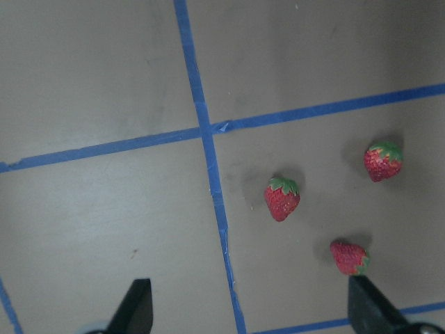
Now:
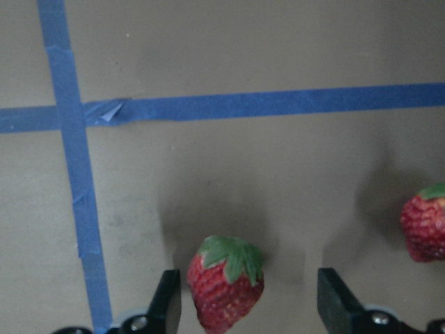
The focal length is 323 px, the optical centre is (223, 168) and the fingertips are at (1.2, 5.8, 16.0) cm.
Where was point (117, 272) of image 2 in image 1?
[229, 201]
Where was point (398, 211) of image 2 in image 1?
[362, 157]
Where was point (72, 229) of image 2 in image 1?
[207, 182]
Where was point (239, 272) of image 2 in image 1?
[288, 190]
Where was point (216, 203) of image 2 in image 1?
[274, 163]
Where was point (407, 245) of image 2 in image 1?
[368, 174]
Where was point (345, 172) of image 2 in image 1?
[334, 142]
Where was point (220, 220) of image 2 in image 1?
[276, 171]
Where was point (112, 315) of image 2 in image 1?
[227, 223]
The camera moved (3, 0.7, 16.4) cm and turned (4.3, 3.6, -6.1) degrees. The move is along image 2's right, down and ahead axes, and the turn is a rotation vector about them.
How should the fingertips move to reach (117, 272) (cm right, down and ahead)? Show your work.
In image 1: (229, 201)
Lens distortion: small
With the camera's turn undone = (229, 201) rotated by (-4.3, -3.6, 6.1) degrees = (204, 225)
Shift in x = 204 - 117 = 87 px
Pixels from centre = 204 - 223 = -19 px
Depth = (focal length * move right - pixels from centre * move ahead) / shift = (323 * 3 - (-19) * 16.4) / 87 = (969 - (-311.6)) / 87 = 1280.6 / 87 = 14.7 cm
Right of the camera = (x - centre x) * depth / focal length = (117 - 223) * 14.7 / 323 = -4.8 cm
Down from the camera = (y - centre y) * depth / focal length = (272 - 168) * 14.7 / 323 = 4.7 cm
Offset = (right, down, depth) - fingertips = (-4.8, 4.7, 14.7) - (1.2, 5.8, 16.0) = (-6.0, -1.1, -1.3) cm
If I closed now, would that point be between the fingertips? no
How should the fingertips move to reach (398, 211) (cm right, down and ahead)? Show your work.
In image 1: (362, 157)
Lens distortion: small
With the camera's turn undone = (362, 157) rotated by (-4.3, -3.6, 6.1) degrees = (338, 195)
Shift in x = 338 - 398 = -60 px
Pixels from centre = 338 - 223 = 115 px
Depth = (focal length * move right - pixels from centre * move ahead) / shift = (323 * 3 - 115 * 16.4) / (-60) = (969 - 1886) / (-60) = -917 / (-60) = 15.3 cm
Right of the camera = (x - centre x) * depth / focal length = (398 - 223) * 15.3 / 323 = 8.3 cm
Down from the camera = (y - centre y) * depth / focal length = (211 - 168) * 15.3 / 323 = 2.0 cm
Offset = (right, down, depth) - fingertips = (8.3, 2.0, 15.3) - (1.2, 5.8, 16.0) = (7.1, -3.8, -0.7) cm
If I closed now, would that point be between the fingertips? no
